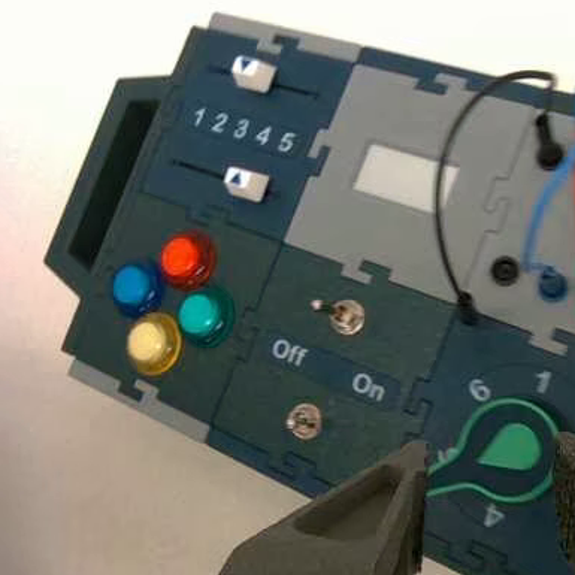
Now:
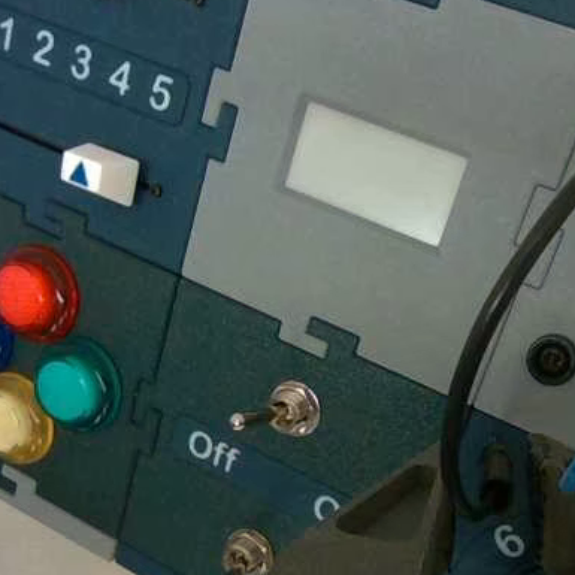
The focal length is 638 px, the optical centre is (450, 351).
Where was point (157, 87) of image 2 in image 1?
[285, 139]
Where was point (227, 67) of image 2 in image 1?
[327, 127]
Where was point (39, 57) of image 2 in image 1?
[216, 127]
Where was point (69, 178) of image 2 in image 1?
[229, 181]
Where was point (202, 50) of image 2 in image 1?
[313, 119]
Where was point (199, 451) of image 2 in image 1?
[279, 353]
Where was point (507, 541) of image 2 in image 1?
[478, 390]
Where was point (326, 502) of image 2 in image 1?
[362, 378]
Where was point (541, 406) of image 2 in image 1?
[499, 298]
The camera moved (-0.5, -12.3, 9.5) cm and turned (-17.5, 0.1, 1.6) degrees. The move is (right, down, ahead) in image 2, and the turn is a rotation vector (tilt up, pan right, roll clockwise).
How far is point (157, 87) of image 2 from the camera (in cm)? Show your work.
Same point in image 1: (285, 139)
Lens distortion: small
Without the rotation = (285, 139) rotated by (17.5, -0.1, -1.6) degrees = (246, -105)
Disparity in y = -105 − 87 = -192 px
Pixels from centre = -105 − 351 = -456 px
Depth = (focal length × move down − pixels from centre × move ahead) ÷ disparity = (638 × (-12.3) − (-456) × 9.5) ÷ (-192) = (-7847.4 − (-4332)) ÷ (-192) = -3515.4 ÷ (-192) = 18.3 cm
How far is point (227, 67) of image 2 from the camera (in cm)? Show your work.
Same point in image 1: (327, 127)
Lens distortion: small
Without the rotation = (327, 127) rotated by (17.5, -0.1, -1.6) degrees = (293, -123)
Disparity in y = -123 − 67 = -190 px
Pixels from centre = -123 − 351 = -474 px
Depth = (focal length × move down − pixels from centre × move ahead) ÷ disparity = (638 × (-12.3) − (-474) × 9.5) ÷ (-190) = (-7847.4 − (-4503)) ÷ (-190) = -3344.4 ÷ (-190) = 17.6 cm
